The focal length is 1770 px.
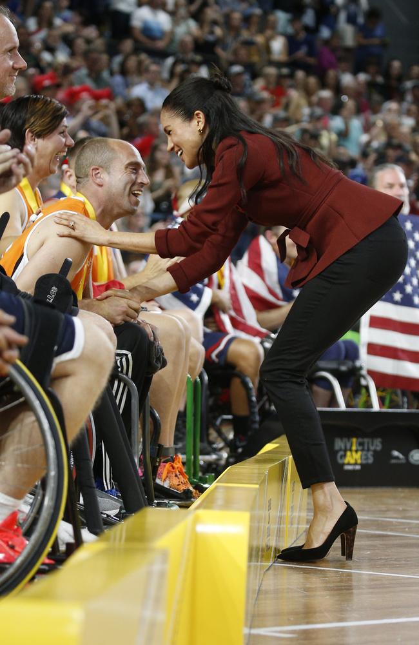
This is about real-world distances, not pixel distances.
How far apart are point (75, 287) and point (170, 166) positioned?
10681 mm

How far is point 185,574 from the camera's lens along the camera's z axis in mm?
2973

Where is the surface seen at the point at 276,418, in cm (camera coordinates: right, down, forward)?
(36, 52, 955)

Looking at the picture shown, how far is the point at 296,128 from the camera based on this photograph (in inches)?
829

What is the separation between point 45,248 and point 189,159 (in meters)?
0.75

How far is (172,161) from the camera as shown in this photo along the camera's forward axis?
1777 cm

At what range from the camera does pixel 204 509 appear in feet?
11.0

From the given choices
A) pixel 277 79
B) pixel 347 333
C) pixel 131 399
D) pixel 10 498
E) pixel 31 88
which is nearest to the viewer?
pixel 10 498

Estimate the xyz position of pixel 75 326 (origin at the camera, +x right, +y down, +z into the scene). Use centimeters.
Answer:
(-27, 1, 352)

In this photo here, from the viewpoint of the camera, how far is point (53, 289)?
4062 mm

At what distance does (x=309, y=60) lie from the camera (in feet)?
88.3

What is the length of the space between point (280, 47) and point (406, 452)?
16.5 meters

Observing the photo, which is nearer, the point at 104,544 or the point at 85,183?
the point at 104,544

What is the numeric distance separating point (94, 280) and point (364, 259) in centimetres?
216

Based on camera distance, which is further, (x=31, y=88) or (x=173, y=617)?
(x=31, y=88)

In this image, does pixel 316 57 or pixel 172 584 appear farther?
pixel 316 57

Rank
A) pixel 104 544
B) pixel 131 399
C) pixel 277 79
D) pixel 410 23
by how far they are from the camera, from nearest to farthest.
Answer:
pixel 104 544 < pixel 131 399 < pixel 277 79 < pixel 410 23

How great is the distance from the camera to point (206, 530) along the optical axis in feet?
10.6

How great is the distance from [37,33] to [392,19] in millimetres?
13508

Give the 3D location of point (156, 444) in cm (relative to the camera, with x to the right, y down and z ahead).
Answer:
(-19, 45, 655)

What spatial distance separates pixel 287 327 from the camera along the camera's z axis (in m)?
5.56

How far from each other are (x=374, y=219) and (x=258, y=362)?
4.79 metres

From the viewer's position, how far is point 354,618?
13.7 ft
